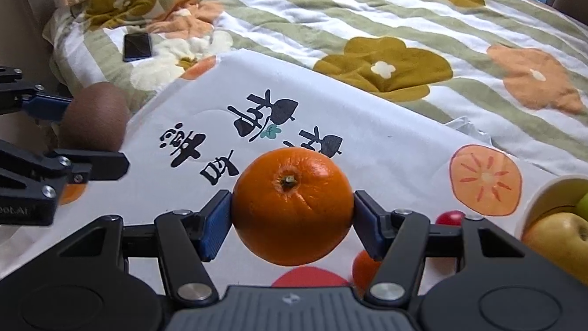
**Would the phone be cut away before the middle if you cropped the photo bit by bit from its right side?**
no

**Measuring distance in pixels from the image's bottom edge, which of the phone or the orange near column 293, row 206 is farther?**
the phone

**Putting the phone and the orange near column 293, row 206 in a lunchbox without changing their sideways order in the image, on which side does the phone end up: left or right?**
left

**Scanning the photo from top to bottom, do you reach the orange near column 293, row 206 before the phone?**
no

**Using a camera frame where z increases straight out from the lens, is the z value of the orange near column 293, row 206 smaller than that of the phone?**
yes

